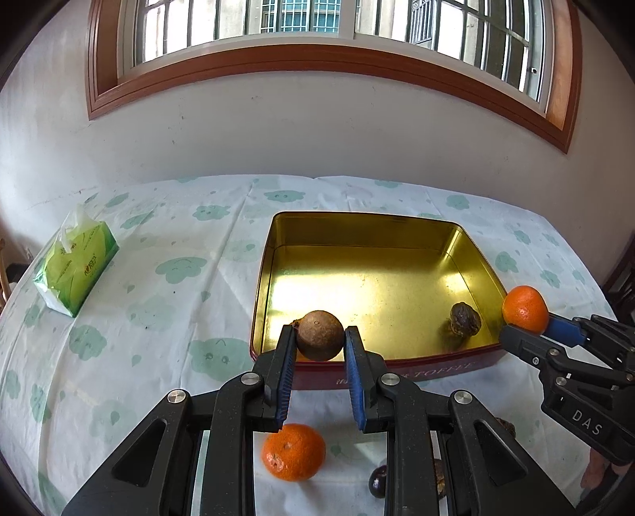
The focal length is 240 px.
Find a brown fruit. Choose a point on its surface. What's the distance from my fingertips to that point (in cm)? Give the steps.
Where the fingertips would meet: pixel (318, 332), depth ≈ 13.1 cm
Brown fruit: pixel (320, 334), depth ≈ 10.9 cm
Ahead = object depth − fingertip depth = 10.9 − 13.1 = -2.2 cm
Right of the fingertips ≈ 0.1 cm
Down from the fingertips ≈ -0.5 cm
Straight-line distance = √(ahead² + right² + down²) = √((-2.2)² + 0.1² + (-0.5)²) = 2.3 cm
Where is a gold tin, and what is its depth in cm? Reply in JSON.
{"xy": [369, 222], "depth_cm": 27.9}
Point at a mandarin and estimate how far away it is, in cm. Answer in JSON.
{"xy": [294, 451], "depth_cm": 11.5}
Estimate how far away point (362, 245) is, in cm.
30.2
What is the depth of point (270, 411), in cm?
6.3
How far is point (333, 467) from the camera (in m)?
0.130
